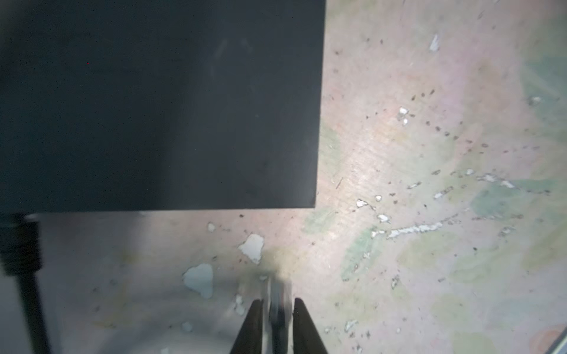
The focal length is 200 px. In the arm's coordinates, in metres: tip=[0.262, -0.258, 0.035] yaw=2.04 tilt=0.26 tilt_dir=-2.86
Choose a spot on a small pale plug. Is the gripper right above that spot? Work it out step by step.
Small pale plug: pixel (278, 291)
Spot straight below the gripper: (272, 278)
Gap right in the picture ≈ 0.004 m
Gap up in the picture ≈ -0.008 m
Picture right, in the arm's axes = (cos(yaw), sin(yaw)) = (cos(2.04), sin(2.04)) = (-0.452, 0.892)
Picture up, in the arm's axes = (-sin(yaw), cos(yaw)) = (-0.892, -0.452)
Move = gap right × picture right + gap up × picture up = 0.004 × (-0.452, 0.892) + (-0.008) × (-0.892, -0.452) = (0.005, 0.007) m
New position = tip + move = (0.262, -0.258) + (0.005, 0.007) = (0.267, -0.251) m
Distance to move = √(0.005² + 0.007²) = 0.009 m
Lined up (within 0.02 m)? 0.009 < 0.02, so yes
